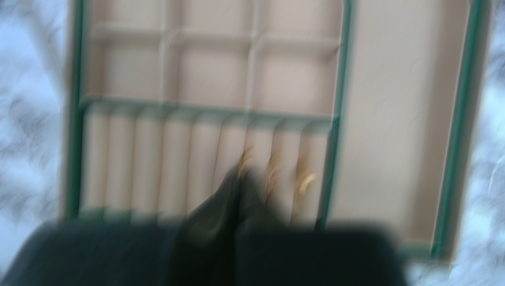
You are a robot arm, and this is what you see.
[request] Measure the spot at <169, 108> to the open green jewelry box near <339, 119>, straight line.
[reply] 9.4 cm
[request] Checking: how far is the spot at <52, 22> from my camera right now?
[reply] 20.0 cm
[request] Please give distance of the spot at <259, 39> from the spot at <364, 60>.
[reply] 6.4 cm
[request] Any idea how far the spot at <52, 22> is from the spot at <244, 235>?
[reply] 25.3 cm
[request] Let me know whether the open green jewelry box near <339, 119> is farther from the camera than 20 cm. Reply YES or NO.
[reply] NO
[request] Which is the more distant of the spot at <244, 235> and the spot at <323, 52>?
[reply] the spot at <323, 52>
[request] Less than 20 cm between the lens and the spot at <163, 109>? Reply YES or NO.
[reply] YES
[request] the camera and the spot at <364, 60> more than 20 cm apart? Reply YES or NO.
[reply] NO
